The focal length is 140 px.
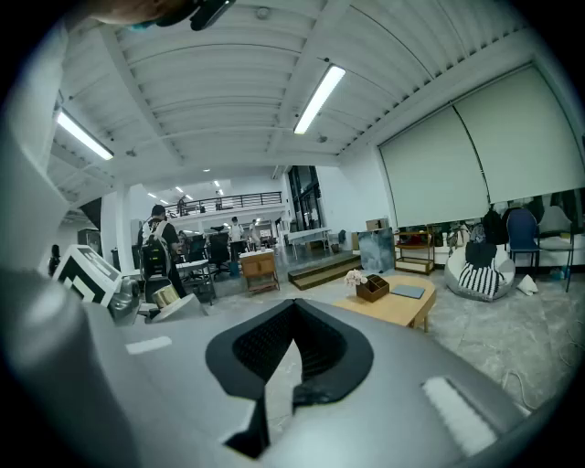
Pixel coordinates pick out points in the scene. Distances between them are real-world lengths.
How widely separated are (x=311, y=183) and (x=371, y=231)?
3059mm

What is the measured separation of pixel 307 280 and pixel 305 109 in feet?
8.61

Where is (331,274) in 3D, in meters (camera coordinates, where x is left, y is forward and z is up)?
(-0.693, 2.465, -0.801)

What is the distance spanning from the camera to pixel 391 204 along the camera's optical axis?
2349 mm

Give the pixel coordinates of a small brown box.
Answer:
(372, 290)

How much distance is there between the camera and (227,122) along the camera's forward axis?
1.64m

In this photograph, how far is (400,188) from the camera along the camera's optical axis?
7.093 feet

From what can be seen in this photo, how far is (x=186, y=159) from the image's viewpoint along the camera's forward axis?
2.14m

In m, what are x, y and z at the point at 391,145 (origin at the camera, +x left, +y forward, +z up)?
(-1.893, 2.092, 1.675)

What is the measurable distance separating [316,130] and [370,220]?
2145 mm

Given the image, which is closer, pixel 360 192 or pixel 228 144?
pixel 228 144

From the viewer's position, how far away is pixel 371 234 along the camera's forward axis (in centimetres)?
228.9

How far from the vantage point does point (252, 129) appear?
1.73 m

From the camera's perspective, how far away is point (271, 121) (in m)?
1.84

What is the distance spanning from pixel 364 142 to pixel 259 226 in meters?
3.98

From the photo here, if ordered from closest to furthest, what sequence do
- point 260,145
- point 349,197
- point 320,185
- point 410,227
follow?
1. point 410,227
2. point 260,145
3. point 349,197
4. point 320,185

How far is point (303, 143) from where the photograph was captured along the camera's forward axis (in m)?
2.58

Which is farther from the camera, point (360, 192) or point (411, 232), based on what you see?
point (360, 192)
